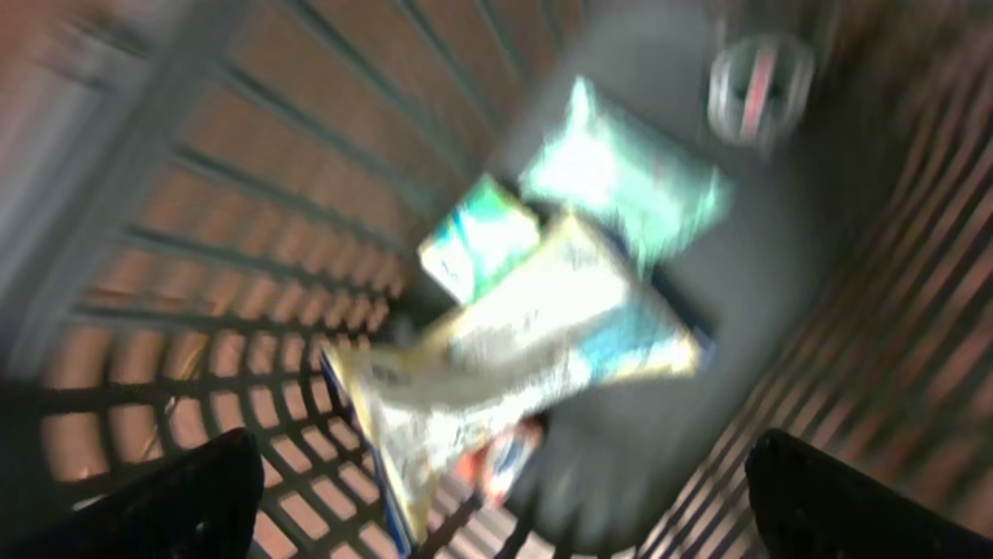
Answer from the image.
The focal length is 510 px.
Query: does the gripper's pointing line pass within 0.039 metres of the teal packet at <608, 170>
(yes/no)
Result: no
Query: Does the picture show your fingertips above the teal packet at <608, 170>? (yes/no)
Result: no
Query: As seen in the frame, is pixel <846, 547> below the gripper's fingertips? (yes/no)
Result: yes
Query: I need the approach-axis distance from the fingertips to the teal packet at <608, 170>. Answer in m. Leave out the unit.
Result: 0.29
